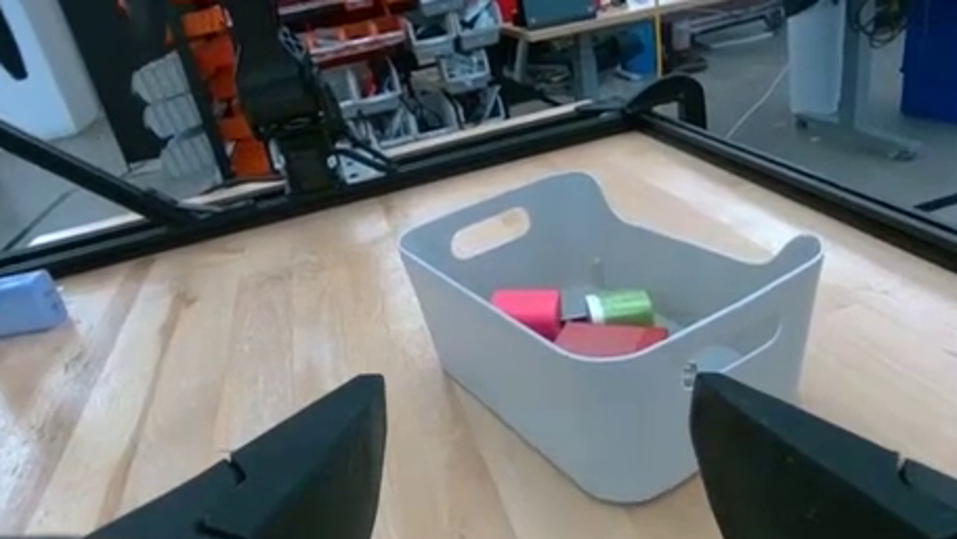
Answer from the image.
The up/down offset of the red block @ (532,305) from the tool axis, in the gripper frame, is 9.1cm down.
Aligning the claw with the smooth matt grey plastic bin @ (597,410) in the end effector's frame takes 3.7cm to the right and 7.9cm down.
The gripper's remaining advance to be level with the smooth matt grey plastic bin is 13.0cm.
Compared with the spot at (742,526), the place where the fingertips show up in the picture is higher.
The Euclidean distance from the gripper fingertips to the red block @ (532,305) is 28.2cm.
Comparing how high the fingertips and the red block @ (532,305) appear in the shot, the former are lower.
